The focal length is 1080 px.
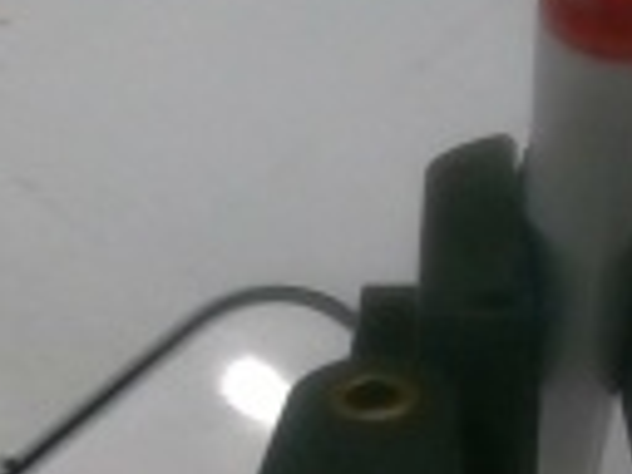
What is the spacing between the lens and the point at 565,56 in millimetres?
75

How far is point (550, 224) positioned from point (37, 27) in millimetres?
198

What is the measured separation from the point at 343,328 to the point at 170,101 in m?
0.074

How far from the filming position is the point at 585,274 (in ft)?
0.286

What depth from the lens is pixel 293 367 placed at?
19.1 centimetres

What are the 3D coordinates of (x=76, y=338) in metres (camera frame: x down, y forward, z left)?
(0.018, 0.201, 0.042)

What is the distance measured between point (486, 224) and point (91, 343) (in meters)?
0.127

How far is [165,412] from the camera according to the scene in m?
0.186

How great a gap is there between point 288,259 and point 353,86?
0.052 m

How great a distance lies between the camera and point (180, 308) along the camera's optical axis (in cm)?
20.4

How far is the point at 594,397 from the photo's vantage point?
9.6cm

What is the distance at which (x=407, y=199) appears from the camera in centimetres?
22.0

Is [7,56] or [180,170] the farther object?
[7,56]

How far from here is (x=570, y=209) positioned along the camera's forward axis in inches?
3.30

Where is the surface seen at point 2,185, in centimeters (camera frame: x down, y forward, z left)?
(-1.1, 22.7, 6.1)

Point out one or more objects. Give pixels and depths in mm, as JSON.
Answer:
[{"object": "red marker", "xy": [599, 190], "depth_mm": 81}]

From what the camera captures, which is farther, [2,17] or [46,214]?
[2,17]

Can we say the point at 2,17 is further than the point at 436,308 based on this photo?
Yes
